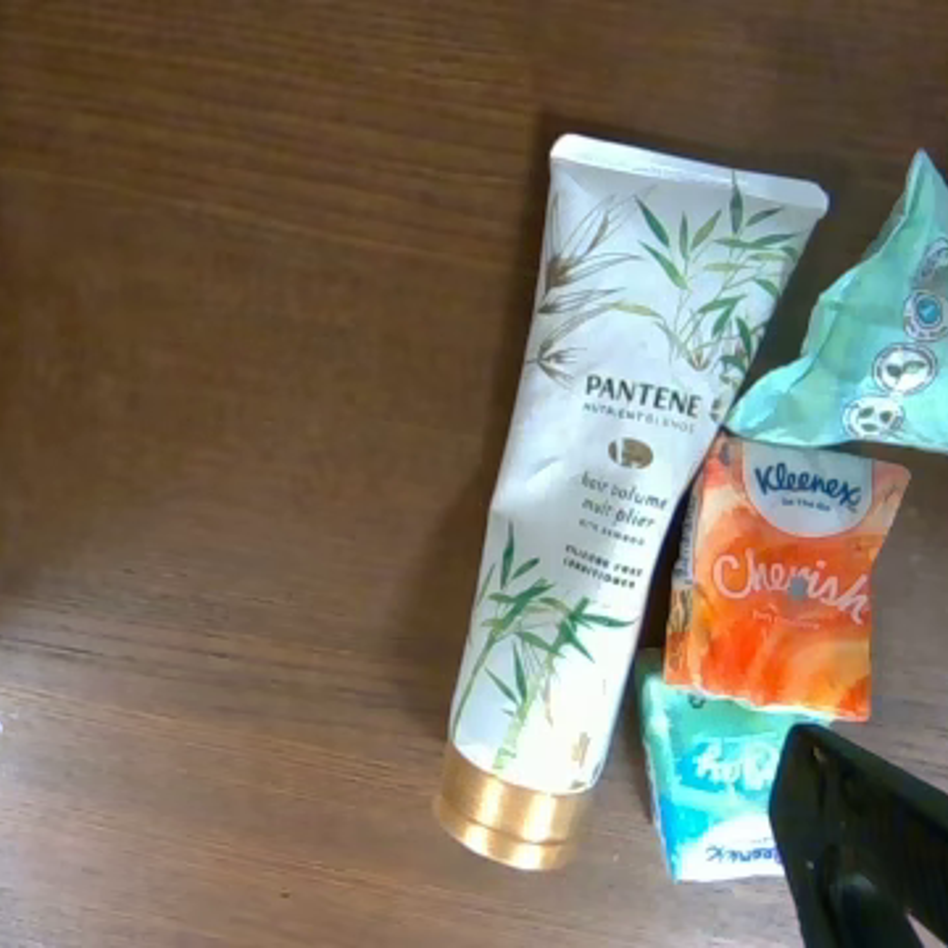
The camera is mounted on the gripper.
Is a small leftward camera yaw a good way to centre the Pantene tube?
No
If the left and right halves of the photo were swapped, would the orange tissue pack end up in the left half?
Yes
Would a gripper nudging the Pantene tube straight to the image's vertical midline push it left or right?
Left
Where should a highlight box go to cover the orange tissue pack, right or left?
Right
